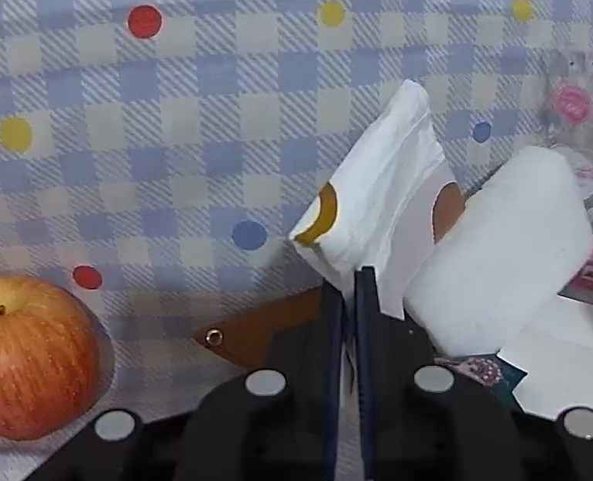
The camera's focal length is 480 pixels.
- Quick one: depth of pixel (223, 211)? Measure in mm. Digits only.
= 202
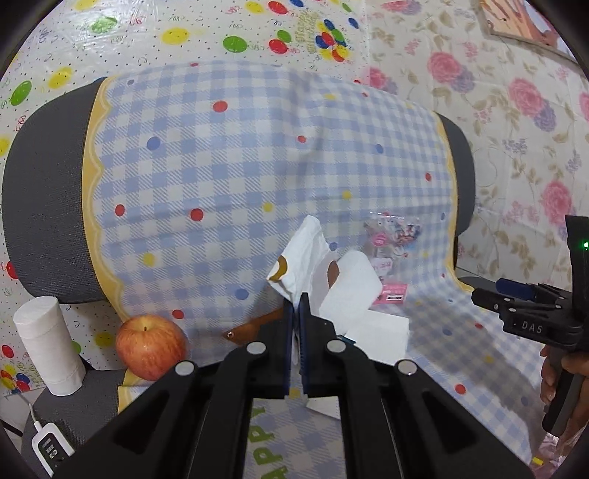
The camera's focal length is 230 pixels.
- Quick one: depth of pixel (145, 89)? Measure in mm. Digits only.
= 163
